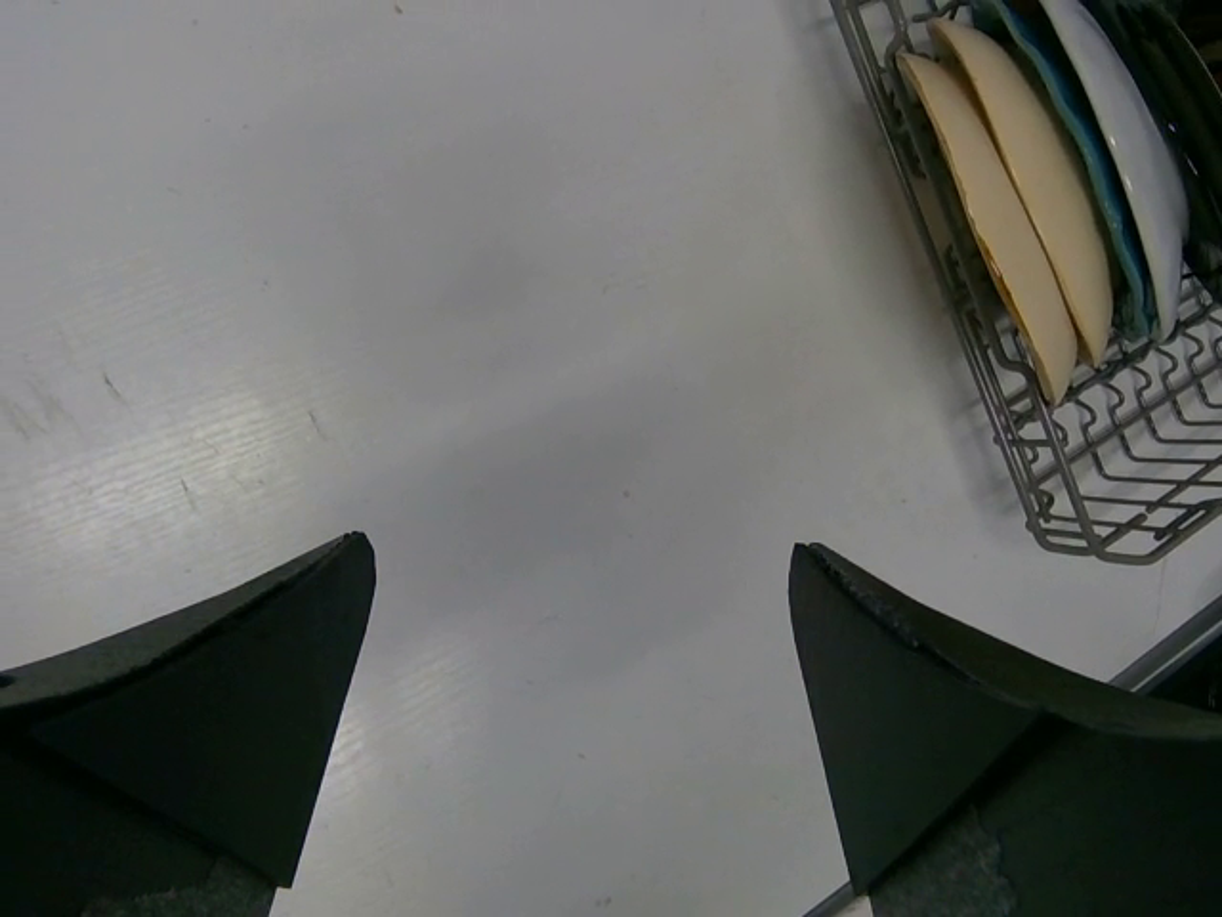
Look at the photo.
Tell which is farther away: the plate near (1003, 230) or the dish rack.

dish rack

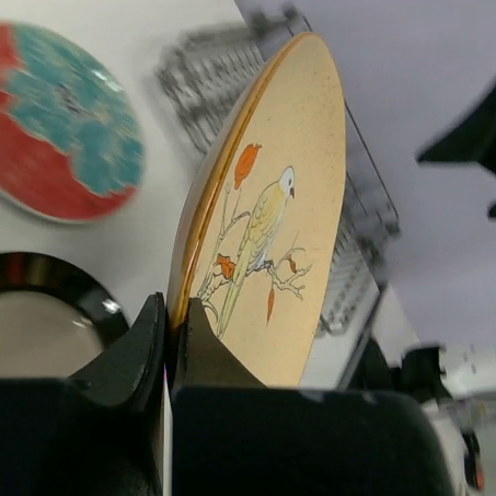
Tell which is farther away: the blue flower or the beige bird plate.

blue flower

